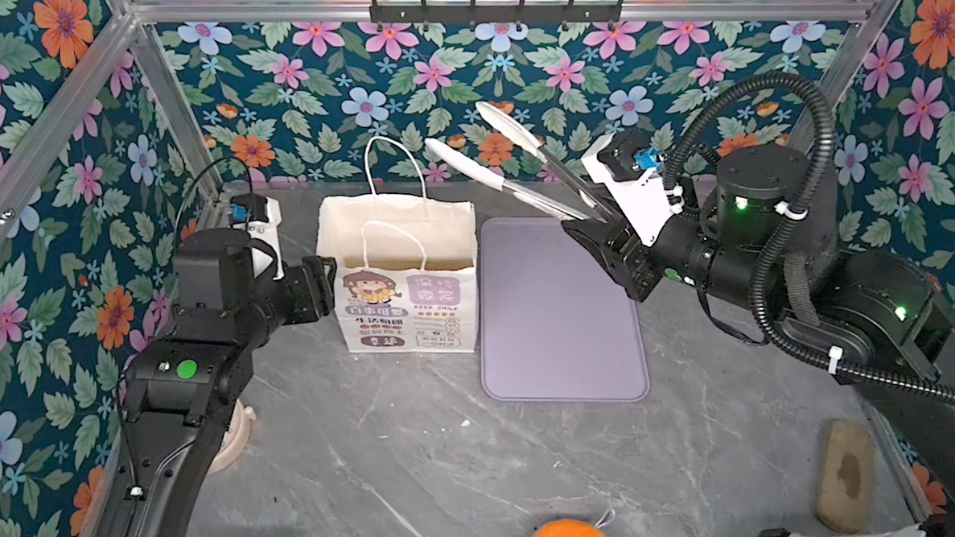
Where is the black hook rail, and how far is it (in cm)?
(421, 12), 93.4 cm
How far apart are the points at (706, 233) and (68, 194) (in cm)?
85.5
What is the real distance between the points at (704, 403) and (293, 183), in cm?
90.1
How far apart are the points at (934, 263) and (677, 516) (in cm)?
52.5
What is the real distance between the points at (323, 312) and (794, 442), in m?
0.73
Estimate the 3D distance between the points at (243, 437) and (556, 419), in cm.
47.5
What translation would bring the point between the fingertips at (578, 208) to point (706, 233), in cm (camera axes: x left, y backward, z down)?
-7.8, 11.7, 2.6
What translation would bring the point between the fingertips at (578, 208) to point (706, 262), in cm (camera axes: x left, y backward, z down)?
-7.5, 12.5, 4.8
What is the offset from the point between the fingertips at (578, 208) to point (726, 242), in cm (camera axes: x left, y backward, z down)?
-7.6, 15.7, 3.3
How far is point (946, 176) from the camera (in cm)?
83.5
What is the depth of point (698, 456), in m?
0.88
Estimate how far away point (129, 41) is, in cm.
94.3
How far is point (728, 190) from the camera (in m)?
0.40
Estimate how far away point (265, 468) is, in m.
0.88
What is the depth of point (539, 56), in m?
1.04
